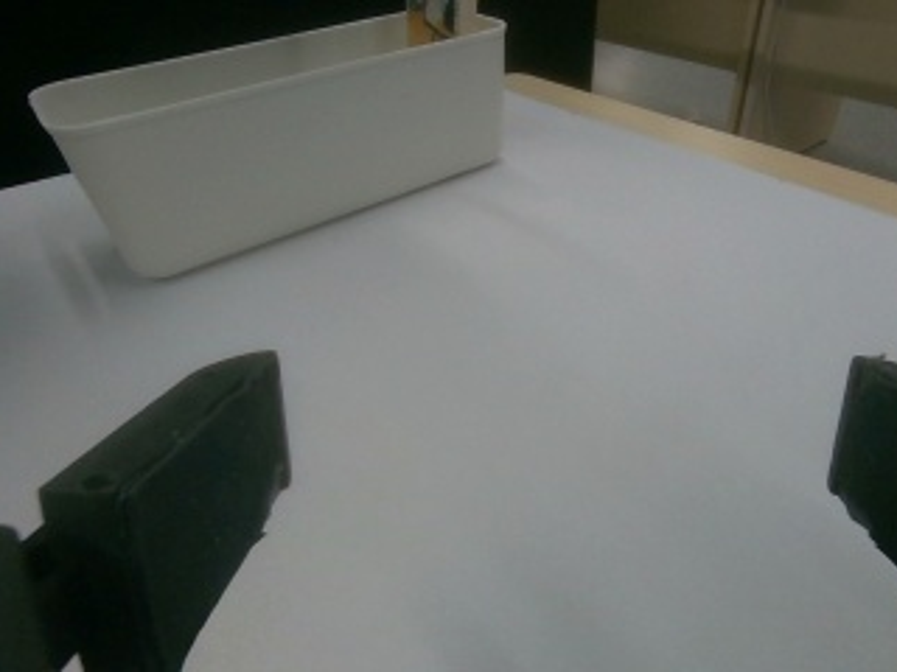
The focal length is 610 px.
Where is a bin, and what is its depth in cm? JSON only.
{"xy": [287, 133], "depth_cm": 34.7}
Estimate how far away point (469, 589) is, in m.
0.20
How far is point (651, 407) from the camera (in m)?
0.26
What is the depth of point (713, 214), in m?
0.39
